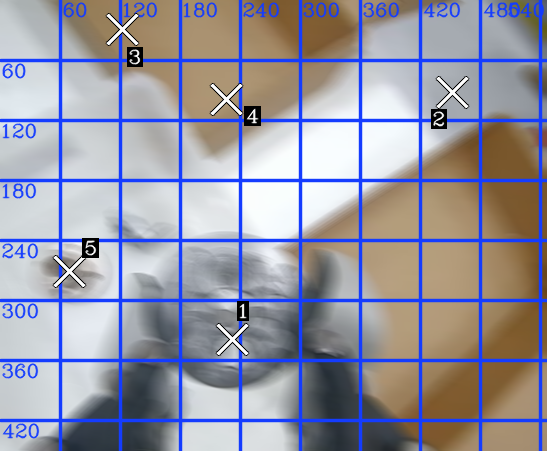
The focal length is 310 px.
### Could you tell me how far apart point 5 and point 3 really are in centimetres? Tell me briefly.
26.1 cm

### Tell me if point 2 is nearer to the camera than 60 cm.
No.

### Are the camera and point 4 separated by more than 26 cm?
Yes.

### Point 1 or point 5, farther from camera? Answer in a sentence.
Point 5 is the farther one.

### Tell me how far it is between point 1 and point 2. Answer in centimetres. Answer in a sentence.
It's about 145.6 cm.

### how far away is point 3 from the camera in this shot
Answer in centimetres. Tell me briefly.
Depth: 32.7 cm.

